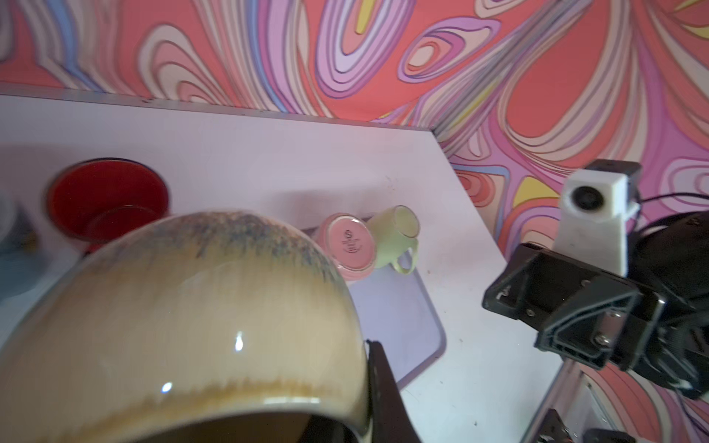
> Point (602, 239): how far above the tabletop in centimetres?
Its height is 30.9 centimetres.
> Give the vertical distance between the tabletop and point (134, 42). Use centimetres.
Its height is 6.5 centimetres.
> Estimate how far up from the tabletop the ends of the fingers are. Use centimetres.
The tips are 27.5 centimetres up.
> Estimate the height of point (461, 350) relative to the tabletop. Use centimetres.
It's 0.0 centimetres up.
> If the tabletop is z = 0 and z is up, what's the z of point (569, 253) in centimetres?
Its height is 28.2 centimetres.
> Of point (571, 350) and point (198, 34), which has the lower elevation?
Point (198, 34) is lower.
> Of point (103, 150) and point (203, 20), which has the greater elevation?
Point (203, 20) is higher.
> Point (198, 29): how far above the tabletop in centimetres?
Its height is 10.4 centimetres.
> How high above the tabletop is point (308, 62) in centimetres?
It's 9.7 centimetres up.
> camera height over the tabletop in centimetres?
It's 36.9 centimetres up.
